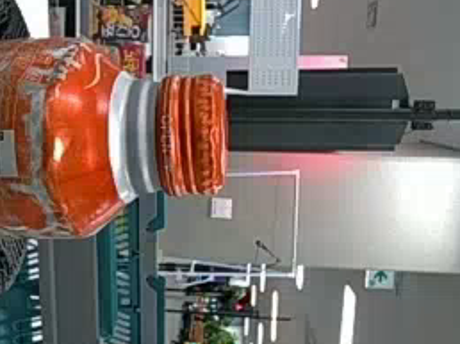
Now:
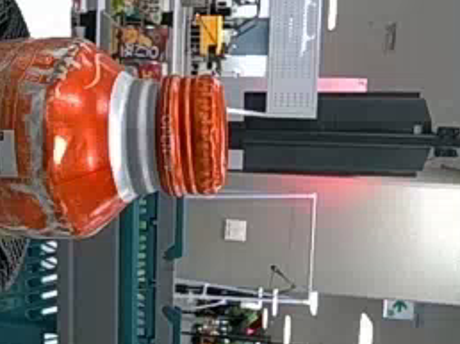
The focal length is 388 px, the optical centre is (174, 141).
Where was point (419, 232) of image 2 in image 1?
[398, 204]
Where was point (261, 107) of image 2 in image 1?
[243, 85]
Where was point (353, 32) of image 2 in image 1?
[336, 10]
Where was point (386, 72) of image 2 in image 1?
[367, 48]
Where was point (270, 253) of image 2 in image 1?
[255, 230]
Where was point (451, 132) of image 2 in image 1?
[427, 106]
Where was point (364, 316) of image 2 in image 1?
[347, 287]
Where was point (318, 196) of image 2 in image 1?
[300, 172]
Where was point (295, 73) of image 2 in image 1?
[276, 52]
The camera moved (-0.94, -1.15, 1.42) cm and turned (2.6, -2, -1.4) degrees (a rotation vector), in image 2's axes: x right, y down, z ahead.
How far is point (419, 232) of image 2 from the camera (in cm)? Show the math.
Match in image 1: (398, 204)
Lens distortion: small
Corrected for the turn = (398, 204) rotated by (-2.6, 2, 1.4) degrees = (417, 230)
Shift in x = 417 - 419 = -2 px, too small to triangulate
Estimated depth ≈ 217.5 cm
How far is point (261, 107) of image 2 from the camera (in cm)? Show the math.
Match in image 1: (243, 85)
Lens distortion: small
Corrected for the turn = (243, 85) rotated by (-2.6, 2, 1.4) degrees = (258, 104)
Shift in x = 258 - 261 = -3 px, too small to triangulate
Estimated depth ≈ 159.6 cm
